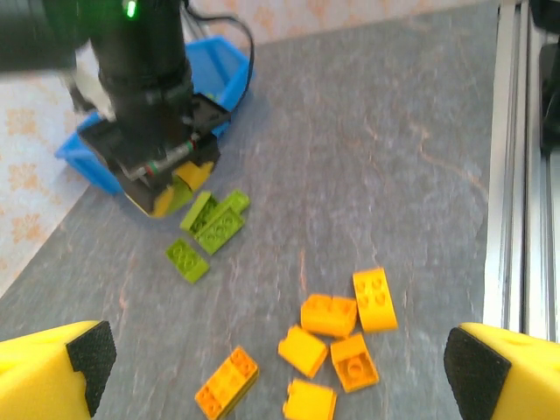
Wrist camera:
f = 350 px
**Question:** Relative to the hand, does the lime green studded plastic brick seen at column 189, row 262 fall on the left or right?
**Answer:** left

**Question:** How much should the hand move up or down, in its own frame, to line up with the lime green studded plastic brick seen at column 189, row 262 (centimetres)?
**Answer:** down by 18.3 centimetres

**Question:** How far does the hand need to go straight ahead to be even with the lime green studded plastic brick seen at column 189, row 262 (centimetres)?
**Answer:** 30.1 centimetres

